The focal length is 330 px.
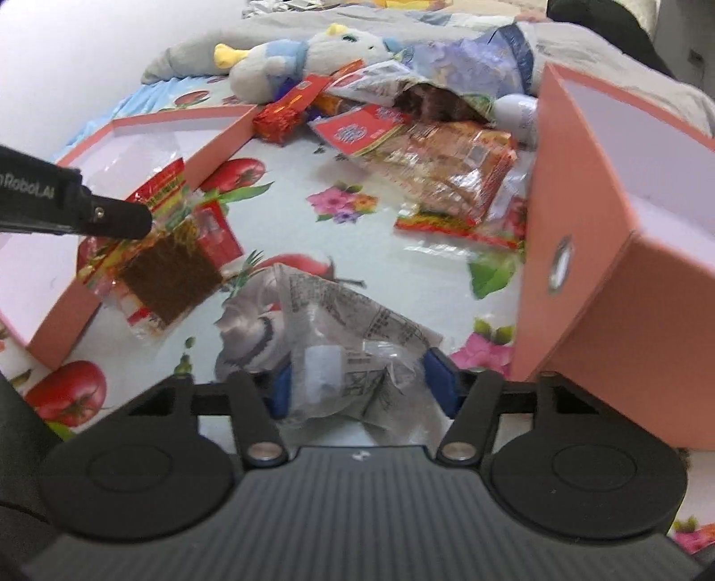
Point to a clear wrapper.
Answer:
[339,330]

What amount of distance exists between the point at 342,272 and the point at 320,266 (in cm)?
1.6

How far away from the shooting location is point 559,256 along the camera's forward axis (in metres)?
0.129

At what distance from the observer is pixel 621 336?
84 millimetres

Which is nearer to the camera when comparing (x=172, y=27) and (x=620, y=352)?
(x=620, y=352)

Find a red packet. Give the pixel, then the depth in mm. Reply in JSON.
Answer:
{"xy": [165, 250], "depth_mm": 156}

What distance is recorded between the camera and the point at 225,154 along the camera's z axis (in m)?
0.312

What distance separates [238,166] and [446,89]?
225 millimetres

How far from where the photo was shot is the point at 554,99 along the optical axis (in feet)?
0.629

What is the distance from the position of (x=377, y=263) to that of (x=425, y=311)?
0.048 m

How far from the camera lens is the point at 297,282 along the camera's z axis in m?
0.131

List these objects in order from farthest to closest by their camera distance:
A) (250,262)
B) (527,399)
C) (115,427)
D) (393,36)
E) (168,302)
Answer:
(393,36)
(250,262)
(168,302)
(527,399)
(115,427)

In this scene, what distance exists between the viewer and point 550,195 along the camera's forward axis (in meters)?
0.173

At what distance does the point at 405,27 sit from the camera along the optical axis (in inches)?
21.39

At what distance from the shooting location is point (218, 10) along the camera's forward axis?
1176 millimetres

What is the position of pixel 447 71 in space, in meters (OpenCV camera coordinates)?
(0.115, -0.279, 0.378)

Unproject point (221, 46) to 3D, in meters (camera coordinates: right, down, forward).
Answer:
(-0.200, -0.326, 0.355)

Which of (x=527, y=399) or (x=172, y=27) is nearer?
(x=527, y=399)

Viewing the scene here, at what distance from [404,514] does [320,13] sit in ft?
2.774
